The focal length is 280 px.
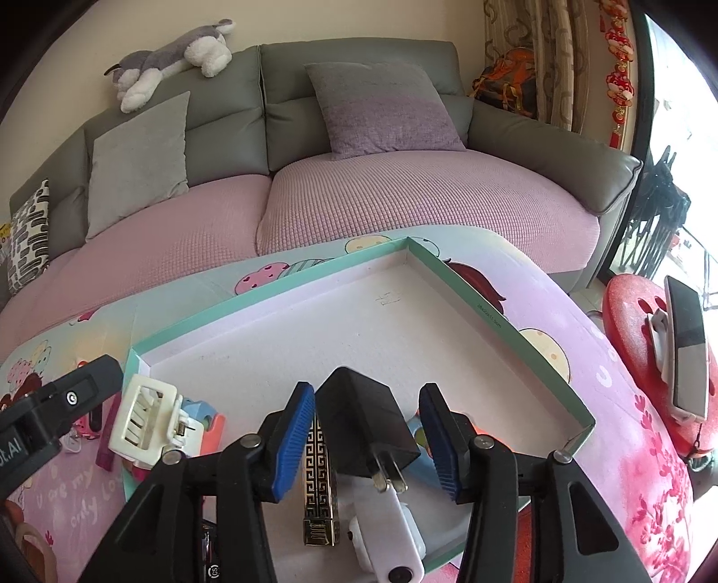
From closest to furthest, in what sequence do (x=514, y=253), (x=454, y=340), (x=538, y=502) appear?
(x=538, y=502) → (x=454, y=340) → (x=514, y=253)

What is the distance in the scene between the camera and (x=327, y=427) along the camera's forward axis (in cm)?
12.9

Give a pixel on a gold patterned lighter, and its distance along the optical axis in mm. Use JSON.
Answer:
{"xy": [319, 489], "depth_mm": 122}

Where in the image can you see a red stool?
(645,358)

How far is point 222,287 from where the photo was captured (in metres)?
0.277

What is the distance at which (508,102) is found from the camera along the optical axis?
2.509ft

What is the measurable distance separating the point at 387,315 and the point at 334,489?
0.143m

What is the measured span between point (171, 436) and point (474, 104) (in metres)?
1.263

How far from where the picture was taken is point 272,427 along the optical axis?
8.7 centimetres

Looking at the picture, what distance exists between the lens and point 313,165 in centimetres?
62.2

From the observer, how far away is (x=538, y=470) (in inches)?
2.53

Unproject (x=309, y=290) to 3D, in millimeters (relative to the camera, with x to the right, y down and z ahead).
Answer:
(-48, -24, 245)

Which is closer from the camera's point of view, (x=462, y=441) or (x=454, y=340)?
(x=462, y=441)

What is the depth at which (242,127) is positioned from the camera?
2.161ft

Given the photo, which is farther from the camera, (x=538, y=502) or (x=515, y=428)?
(x=515, y=428)

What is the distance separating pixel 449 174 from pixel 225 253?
45.8 centimetres

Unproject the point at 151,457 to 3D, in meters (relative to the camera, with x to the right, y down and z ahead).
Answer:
(-0.109, 0.072, 0.096)

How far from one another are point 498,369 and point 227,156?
2.900 ft

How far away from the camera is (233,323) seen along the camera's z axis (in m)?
0.225

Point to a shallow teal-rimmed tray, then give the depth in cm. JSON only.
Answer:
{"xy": [504, 325], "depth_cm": 18.4}

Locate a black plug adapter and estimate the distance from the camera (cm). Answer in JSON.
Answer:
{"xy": [363, 425], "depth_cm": 11.4}
